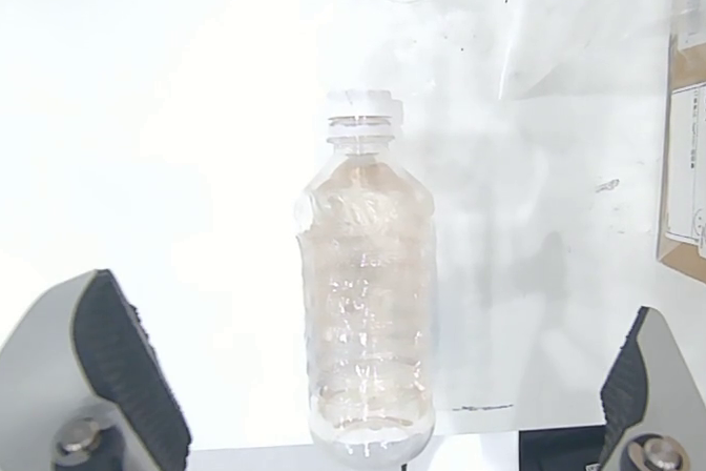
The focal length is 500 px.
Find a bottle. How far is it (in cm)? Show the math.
Location: (365, 214)
Opposite edges: (303, 280), (431, 277)
Apparent size = √((431 - 303)² + (280 - 277)²) = 128 px
Actual size ≈ 6.5 cm
Distance = focal length × actual size / apparent size = 500 × 6.5 / 128 = 25.4 cm
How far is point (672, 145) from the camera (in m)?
0.26
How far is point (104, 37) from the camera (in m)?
0.25
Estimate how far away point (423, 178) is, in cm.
27.0
